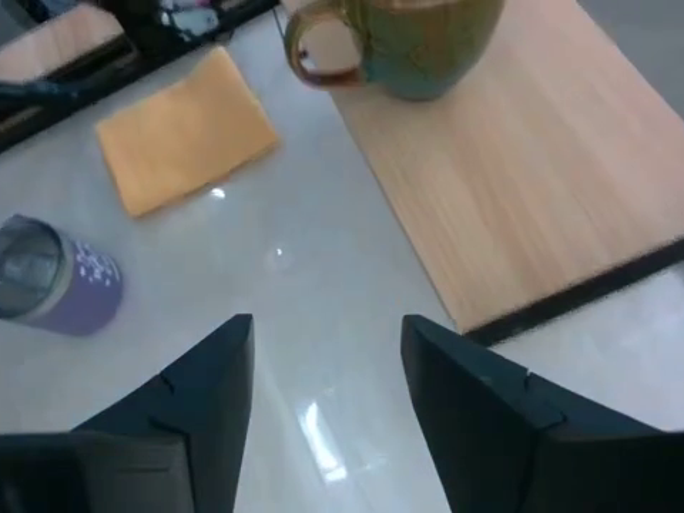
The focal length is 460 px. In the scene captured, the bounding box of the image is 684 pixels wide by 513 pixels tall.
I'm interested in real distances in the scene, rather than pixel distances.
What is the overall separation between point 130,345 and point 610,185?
456 mm

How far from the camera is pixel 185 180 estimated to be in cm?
51.6

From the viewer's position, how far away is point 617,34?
5.019ft

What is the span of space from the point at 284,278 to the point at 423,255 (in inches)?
7.93

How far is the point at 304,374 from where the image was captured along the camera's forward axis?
0.453 m

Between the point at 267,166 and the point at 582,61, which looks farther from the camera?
the point at 267,166

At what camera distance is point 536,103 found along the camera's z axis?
0.345m

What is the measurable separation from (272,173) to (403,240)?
0.549 ft

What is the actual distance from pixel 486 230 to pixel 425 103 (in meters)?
0.109

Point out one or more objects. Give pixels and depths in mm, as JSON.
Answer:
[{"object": "shelf board", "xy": [555, 157], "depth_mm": 331}]

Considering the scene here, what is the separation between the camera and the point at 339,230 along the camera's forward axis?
0.496 meters

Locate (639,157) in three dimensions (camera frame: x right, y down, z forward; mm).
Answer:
(195, -65, 325)

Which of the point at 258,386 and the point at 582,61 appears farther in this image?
the point at 258,386

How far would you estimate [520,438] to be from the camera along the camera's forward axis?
0.219 feet

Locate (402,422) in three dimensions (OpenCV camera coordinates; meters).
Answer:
(0.054, 0.152, 0.432)

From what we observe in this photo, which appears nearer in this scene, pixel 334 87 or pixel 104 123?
pixel 334 87

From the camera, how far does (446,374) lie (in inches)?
3.42

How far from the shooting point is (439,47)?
27.9 cm
